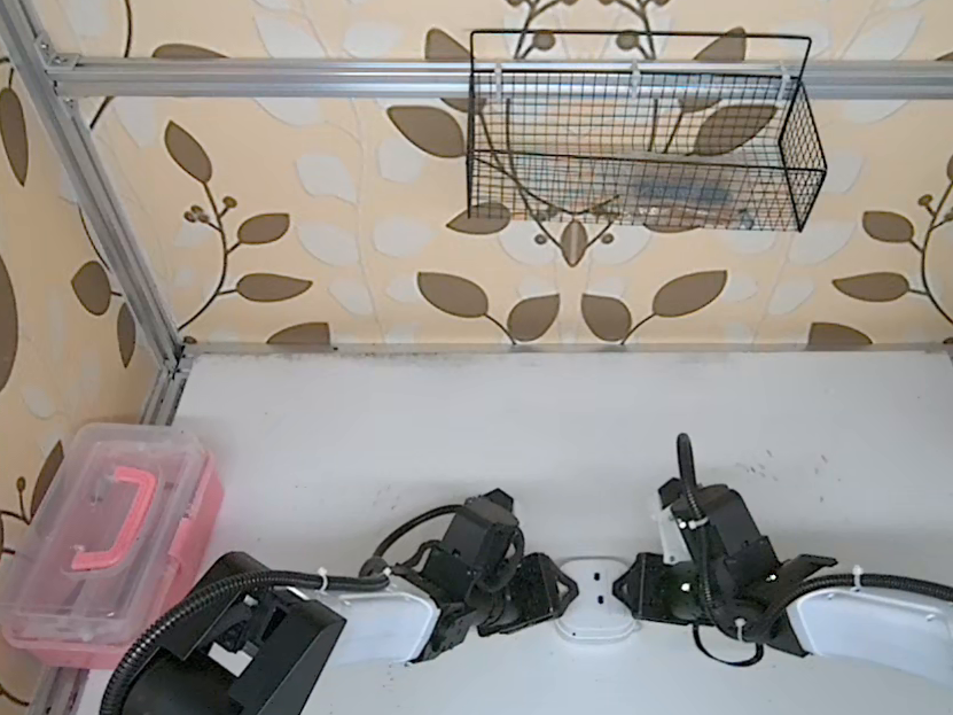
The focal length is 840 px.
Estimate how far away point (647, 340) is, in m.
1.252
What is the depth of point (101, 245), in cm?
109.3
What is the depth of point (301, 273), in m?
1.168
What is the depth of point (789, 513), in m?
1.072
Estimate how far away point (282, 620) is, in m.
0.545
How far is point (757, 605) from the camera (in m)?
0.693
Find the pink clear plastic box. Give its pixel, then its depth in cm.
(130, 514), 91.2 cm
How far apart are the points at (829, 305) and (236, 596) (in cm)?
95.7
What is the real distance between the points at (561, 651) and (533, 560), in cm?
14.1
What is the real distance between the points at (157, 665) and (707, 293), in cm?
90.5
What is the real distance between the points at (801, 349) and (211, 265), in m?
0.854
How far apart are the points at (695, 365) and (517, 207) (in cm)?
34.2
